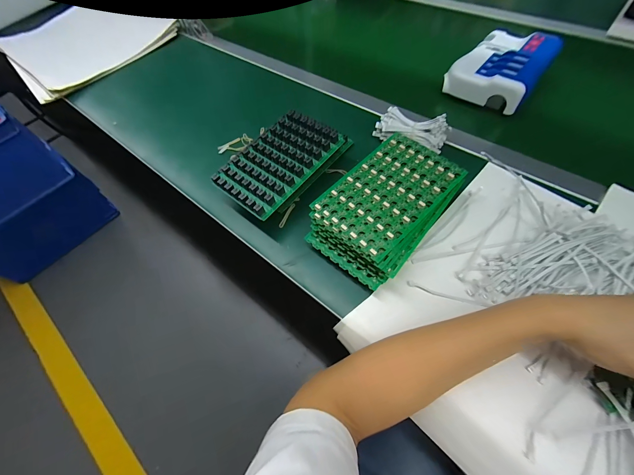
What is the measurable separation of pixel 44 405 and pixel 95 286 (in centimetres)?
57.6

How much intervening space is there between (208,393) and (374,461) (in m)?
0.824

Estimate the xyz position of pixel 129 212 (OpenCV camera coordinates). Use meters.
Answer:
(-0.958, -0.127, 1.397)

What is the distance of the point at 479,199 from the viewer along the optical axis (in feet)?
1.328

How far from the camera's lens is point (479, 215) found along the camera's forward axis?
0.396 metres

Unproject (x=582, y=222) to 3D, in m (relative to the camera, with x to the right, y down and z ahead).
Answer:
(0.379, -0.021, 0.390)

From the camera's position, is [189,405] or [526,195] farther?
[189,405]

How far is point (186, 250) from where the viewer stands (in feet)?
4.097

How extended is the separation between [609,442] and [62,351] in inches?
60.56

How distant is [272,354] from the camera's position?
1039mm

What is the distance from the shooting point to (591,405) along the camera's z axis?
28.1 cm

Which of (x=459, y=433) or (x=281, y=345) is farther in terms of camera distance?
(x=281, y=345)

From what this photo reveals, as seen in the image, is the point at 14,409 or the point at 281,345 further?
the point at 14,409

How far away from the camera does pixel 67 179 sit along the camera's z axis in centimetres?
117.5

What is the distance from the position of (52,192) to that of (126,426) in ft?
3.321

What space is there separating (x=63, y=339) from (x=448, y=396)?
1.446m

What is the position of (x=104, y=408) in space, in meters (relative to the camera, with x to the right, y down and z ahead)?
(-0.759, 0.611, 0.977)

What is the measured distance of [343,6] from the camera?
936mm

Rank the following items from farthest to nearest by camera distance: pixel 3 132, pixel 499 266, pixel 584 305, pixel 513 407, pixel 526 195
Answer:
pixel 3 132, pixel 526 195, pixel 499 266, pixel 513 407, pixel 584 305

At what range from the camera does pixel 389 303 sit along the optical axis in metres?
0.358

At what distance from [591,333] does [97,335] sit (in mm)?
1473

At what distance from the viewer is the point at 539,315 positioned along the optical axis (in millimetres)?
251

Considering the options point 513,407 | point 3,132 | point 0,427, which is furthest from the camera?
point 0,427
